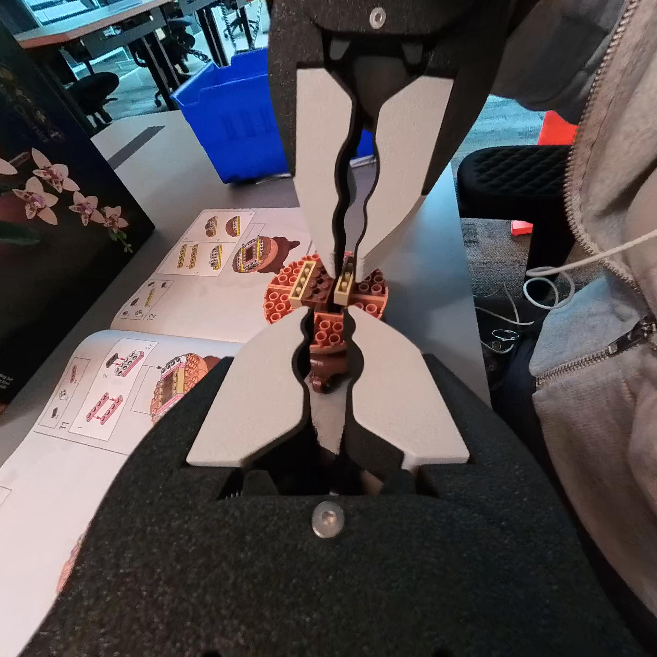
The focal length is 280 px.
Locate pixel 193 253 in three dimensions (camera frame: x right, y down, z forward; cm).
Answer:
(-15.4, -8.5, 31.4)

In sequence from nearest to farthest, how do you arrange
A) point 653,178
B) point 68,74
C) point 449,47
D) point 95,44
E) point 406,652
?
point 406,652
point 449,47
point 653,178
point 95,44
point 68,74

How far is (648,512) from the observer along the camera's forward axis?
0.440ft

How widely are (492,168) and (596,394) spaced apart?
30.4cm

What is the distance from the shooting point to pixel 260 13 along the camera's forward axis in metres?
3.98

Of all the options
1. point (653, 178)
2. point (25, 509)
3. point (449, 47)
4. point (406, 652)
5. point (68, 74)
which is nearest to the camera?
point (406, 652)

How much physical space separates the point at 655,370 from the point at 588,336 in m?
0.05

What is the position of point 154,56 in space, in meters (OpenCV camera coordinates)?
(-1.524, -2.380, 2.410)

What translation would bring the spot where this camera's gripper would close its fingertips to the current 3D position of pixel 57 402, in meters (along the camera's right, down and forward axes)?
(-0.215, 0.068, 0.074)

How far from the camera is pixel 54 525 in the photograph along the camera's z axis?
16.9 cm

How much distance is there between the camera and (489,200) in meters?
0.32

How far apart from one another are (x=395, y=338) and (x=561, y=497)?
198mm

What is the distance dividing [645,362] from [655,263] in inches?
1.86

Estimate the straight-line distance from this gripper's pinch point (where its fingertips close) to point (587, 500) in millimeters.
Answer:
191

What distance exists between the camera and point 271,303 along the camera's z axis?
17.8cm

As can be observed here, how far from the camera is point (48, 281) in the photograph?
9.78 inches

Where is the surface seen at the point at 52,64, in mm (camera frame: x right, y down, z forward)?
(-2085, -1997, 2085)

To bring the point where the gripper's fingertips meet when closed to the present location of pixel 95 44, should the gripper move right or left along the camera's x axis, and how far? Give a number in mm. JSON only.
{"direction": "left", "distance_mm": 1414}

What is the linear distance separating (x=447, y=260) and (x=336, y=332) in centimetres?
15.4

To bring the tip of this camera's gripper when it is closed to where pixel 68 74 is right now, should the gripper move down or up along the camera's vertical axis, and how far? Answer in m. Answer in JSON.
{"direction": "up", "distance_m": 2.046}

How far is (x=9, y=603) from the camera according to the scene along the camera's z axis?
150 millimetres

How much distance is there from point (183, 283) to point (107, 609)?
0.29 m

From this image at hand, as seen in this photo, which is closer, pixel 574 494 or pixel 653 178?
pixel 653 178

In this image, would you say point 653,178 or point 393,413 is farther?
point 653,178

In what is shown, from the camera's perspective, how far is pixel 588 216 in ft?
0.49

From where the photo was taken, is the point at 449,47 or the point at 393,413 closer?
the point at 393,413

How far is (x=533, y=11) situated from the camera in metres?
0.15
